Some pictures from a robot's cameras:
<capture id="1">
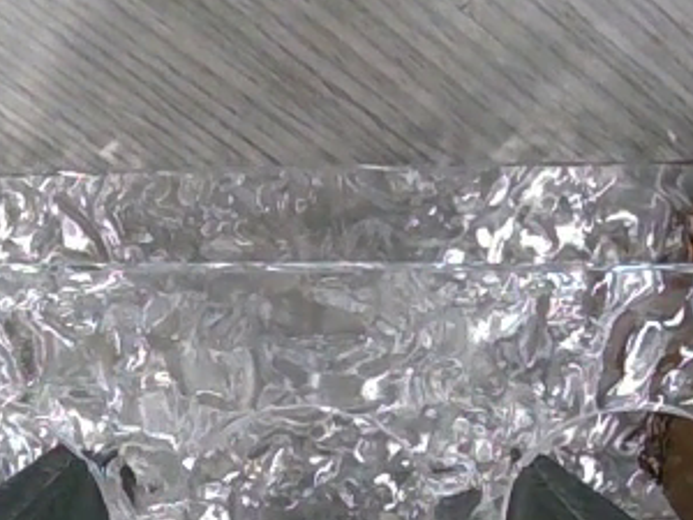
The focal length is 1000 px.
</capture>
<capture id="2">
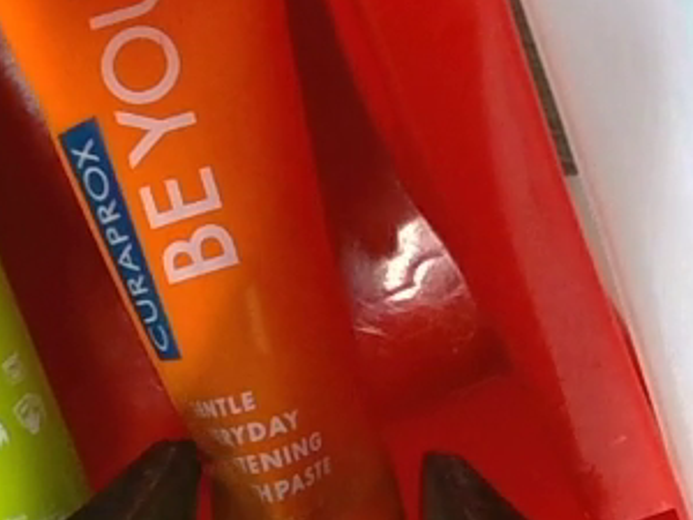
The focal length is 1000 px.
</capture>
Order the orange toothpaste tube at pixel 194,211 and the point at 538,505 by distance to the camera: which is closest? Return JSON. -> {"result": "orange toothpaste tube at pixel 194,211"}
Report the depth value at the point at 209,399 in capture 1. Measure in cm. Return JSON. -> {"result_cm": 12.9}
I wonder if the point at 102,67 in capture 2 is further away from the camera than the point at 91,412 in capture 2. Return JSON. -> {"result": false}
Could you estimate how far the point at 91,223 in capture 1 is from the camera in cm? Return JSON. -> {"result_cm": 18.1}
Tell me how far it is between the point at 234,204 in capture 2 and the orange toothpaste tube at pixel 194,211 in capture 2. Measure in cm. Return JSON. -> {"result_cm": 0.5}
